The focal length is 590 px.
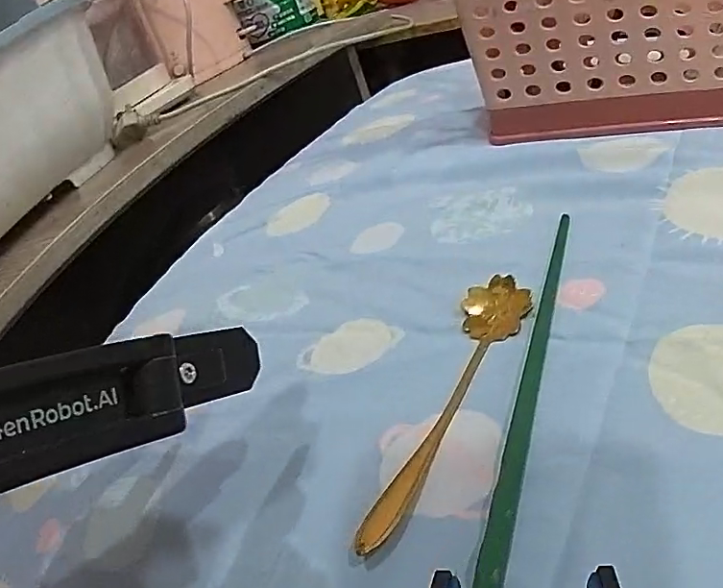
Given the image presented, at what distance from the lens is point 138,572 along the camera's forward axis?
197 millimetres

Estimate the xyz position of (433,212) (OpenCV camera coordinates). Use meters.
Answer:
(0.037, -0.044, 0.318)

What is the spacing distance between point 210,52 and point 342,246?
0.584 m

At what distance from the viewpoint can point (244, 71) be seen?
0.679 meters

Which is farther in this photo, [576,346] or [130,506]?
[130,506]

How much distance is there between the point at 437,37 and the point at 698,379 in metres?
0.672

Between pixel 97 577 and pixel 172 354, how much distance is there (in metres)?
0.148

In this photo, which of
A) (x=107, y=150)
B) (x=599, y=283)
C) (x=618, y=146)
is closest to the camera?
(x=599, y=283)

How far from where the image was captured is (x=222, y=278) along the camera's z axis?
14.29 inches

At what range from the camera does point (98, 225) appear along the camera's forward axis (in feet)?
1.396

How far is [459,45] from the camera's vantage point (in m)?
0.730

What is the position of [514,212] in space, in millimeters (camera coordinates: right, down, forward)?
(73, -41, 286)

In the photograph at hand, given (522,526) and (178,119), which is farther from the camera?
(178,119)

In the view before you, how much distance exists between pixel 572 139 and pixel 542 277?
0.466 feet

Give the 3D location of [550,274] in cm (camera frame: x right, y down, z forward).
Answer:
(7.5, -0.9, 23.3)

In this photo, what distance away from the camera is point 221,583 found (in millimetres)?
176

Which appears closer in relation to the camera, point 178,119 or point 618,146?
point 618,146

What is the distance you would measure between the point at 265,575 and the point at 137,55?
815 mm

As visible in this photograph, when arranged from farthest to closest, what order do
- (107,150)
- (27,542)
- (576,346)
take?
1. (107,150)
2. (27,542)
3. (576,346)

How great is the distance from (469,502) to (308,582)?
5.5 centimetres

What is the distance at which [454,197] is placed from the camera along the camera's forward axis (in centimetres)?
32.4

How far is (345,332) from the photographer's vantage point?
0.258 metres

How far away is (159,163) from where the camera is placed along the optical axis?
1.550 ft
